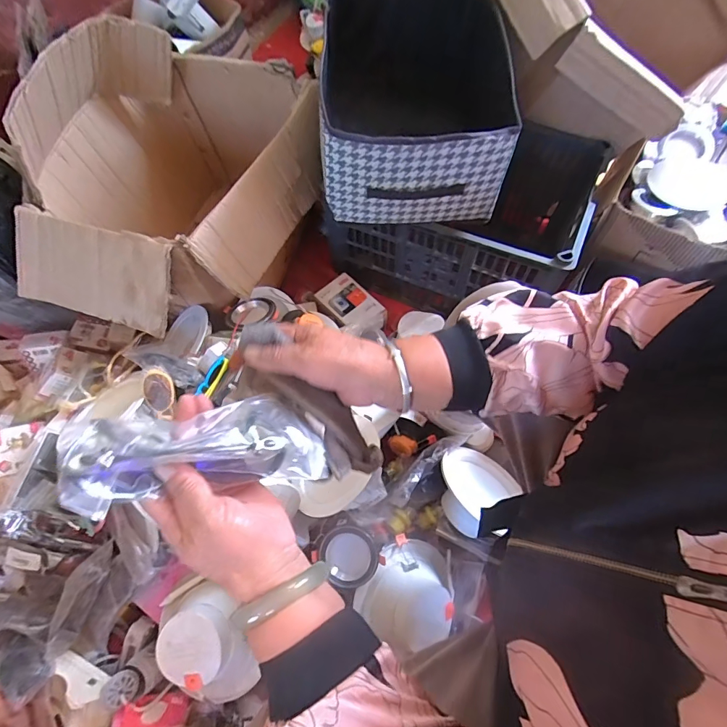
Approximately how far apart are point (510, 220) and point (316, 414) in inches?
38.59

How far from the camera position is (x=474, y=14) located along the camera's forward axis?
780 mm

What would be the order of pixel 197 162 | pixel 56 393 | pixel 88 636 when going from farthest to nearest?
pixel 197 162
pixel 56 393
pixel 88 636

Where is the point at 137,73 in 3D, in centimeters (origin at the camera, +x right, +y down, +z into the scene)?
(-47.2, -60.4, 86.2)

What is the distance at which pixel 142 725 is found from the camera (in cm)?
60.5

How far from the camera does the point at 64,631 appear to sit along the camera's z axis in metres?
0.621

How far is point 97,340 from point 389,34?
2.993ft

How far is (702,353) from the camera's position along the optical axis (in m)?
0.241

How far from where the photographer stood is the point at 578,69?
0.735 metres

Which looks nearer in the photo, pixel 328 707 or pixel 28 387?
pixel 328 707

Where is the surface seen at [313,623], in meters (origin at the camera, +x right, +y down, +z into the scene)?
(-0.033, 0.172, 0.272)

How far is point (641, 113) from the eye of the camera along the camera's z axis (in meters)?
0.749

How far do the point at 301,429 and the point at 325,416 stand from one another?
0.99 inches

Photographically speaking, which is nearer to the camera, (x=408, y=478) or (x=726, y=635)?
(x=726, y=635)

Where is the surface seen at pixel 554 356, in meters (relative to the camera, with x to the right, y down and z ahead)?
(0.158, -0.006, 0.343)

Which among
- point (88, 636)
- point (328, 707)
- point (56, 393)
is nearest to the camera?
point (328, 707)

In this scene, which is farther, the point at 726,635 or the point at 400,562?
the point at 400,562

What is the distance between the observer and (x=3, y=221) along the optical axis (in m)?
0.698

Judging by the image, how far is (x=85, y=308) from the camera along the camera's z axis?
2.334 ft

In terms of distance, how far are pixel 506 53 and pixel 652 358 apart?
0.818m

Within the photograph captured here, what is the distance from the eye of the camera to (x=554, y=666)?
0.761 feet

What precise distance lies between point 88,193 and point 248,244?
0.425 meters

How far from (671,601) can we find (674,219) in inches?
30.96
